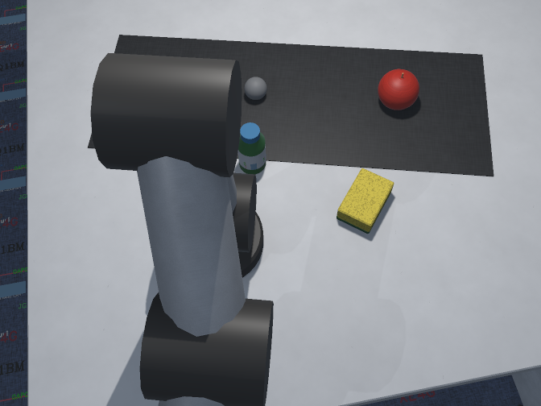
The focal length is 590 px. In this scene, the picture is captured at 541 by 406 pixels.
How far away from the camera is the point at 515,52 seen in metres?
1.075

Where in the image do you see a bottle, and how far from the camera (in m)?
(251, 149), 0.903 m

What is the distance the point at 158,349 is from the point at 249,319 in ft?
0.289

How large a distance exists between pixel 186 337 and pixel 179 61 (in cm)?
24.9

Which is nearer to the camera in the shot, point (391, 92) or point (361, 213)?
point (361, 213)

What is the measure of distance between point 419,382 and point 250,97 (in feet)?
1.738

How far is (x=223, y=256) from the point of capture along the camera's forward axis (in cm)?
54.2

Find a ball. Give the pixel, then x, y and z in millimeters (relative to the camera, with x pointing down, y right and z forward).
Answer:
(255,88), at (-195, -25, 1002)

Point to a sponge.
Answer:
[365,200]

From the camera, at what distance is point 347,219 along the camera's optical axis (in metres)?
0.907

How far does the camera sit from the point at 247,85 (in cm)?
100.7

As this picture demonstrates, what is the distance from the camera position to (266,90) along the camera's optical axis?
1.016m

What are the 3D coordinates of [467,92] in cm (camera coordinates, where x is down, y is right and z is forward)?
(-19.3, 34.3, 103.4)

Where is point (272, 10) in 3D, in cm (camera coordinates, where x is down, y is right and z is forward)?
(-37.2, 0.4, 113.6)

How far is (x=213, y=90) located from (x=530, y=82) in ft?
2.481

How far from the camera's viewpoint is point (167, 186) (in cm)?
51.7

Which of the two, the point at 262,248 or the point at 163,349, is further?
the point at 262,248

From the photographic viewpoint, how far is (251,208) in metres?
0.788

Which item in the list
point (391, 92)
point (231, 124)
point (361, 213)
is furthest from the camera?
point (391, 92)

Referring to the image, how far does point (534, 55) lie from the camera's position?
3.514ft
